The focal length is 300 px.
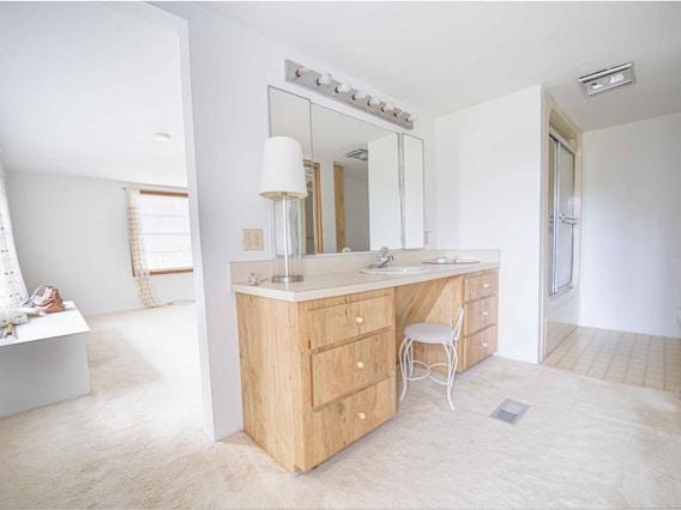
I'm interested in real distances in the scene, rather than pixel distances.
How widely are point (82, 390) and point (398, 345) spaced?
2327 millimetres

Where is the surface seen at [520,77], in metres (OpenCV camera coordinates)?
(1.29, -1.27, 2.20)

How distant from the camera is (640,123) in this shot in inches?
122

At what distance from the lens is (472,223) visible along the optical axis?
2.74m

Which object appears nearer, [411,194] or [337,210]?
[337,210]

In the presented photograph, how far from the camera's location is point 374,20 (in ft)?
5.18

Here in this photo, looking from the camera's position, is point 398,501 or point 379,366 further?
point 379,366

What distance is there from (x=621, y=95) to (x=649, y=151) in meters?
1.05

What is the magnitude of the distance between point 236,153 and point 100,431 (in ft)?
5.66

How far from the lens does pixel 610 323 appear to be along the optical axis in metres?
3.36

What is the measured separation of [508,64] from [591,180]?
2194 mm

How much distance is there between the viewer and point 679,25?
170 cm

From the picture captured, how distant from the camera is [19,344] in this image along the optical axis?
6.19 feet

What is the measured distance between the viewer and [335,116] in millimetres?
2048

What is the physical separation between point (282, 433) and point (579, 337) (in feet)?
10.6

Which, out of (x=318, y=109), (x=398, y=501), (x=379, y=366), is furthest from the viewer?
(x=318, y=109)

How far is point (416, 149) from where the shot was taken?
271cm

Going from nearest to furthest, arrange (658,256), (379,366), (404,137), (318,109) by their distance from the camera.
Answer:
(379,366), (318,109), (404,137), (658,256)

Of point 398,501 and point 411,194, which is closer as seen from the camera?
point 398,501

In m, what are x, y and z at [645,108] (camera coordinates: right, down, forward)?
(2.73, -1.31, 2.77)

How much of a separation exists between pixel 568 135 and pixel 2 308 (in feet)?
17.9

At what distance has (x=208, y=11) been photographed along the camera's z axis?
4.83ft

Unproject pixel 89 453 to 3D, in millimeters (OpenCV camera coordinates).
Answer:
(-1261, 995, 1505)
